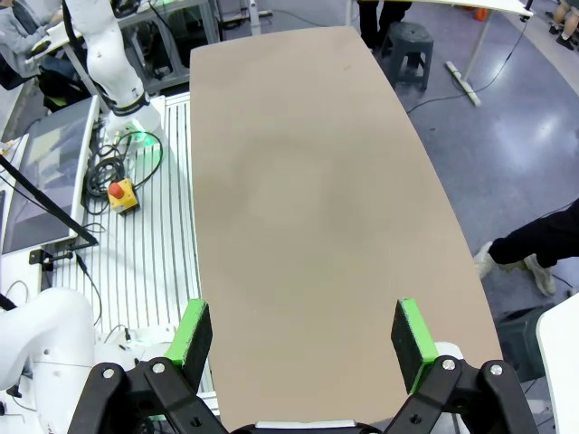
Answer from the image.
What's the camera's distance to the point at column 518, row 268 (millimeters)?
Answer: 1548 millimetres
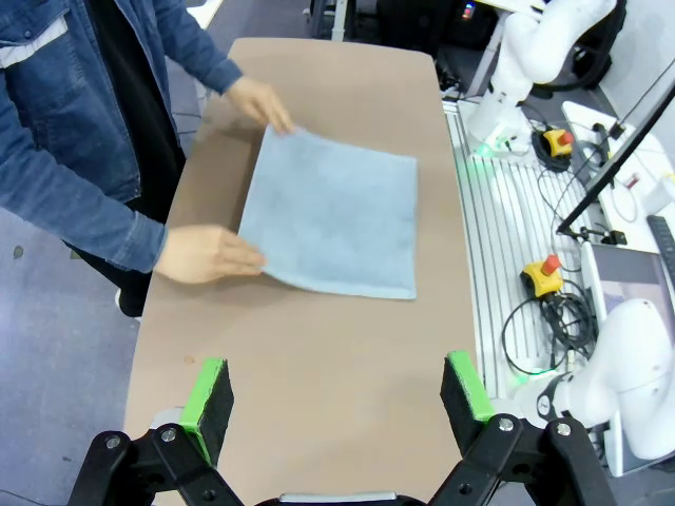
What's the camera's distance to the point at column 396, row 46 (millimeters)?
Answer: 1970 millimetres
